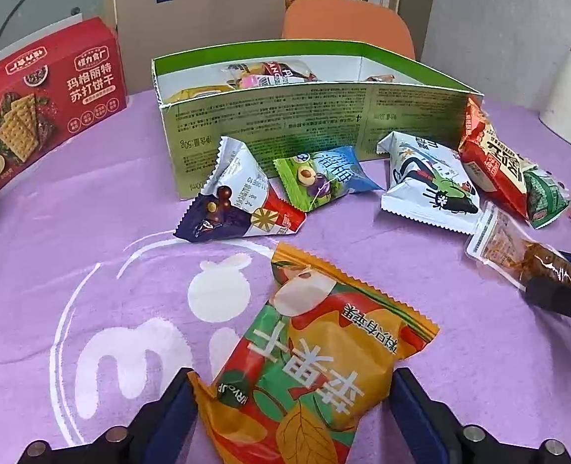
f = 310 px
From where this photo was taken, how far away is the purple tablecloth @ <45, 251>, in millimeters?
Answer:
The purple tablecloth @ <45, 251> sits about 168 millimeters away.
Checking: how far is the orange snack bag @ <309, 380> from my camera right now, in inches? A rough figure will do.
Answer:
I'd say 4 inches.
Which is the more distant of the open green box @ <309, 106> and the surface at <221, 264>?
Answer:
It's the open green box @ <309, 106>.
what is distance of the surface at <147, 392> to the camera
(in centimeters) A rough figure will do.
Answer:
Depth: 11 centimeters.
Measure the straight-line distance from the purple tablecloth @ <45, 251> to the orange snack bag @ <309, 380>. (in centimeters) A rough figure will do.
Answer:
Best guess: 20 centimeters.
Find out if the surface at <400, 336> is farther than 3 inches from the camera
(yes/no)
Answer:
yes
